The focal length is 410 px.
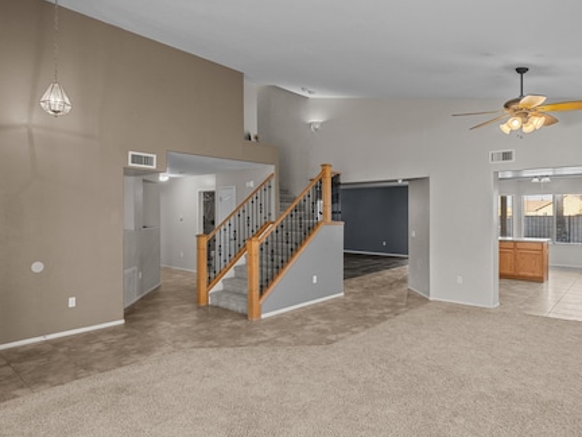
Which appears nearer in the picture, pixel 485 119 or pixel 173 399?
pixel 173 399

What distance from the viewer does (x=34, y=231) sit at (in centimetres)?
495

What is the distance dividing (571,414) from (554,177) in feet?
29.8

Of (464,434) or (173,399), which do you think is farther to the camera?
(173,399)

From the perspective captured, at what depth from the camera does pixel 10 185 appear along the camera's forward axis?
15.6 ft

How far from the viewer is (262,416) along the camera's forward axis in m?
3.08

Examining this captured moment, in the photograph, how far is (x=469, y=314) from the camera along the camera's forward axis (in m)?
6.20

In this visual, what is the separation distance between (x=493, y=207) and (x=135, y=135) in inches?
221

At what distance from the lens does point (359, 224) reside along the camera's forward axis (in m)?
15.5

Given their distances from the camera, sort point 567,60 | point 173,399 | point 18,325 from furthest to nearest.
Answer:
point 18,325
point 567,60
point 173,399

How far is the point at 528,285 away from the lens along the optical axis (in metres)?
8.67

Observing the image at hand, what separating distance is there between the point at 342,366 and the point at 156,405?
1.77m

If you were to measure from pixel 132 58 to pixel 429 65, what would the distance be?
400 centimetres

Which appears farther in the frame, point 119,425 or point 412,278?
point 412,278

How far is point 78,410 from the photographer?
3.18 metres

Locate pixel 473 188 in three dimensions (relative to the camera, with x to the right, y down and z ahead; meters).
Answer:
(2.99, -0.50, 6.75)

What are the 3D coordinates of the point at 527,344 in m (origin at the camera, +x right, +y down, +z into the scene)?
(2.74, 1.45, 4.79)

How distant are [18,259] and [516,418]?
5.26 meters

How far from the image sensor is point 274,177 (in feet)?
27.2

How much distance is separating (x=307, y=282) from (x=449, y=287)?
247cm

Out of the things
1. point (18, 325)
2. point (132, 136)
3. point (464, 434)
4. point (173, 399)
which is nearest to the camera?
point (464, 434)

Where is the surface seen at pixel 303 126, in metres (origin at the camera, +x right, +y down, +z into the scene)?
(0.29, -2.13, 9.45)

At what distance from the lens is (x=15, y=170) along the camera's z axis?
4.77m
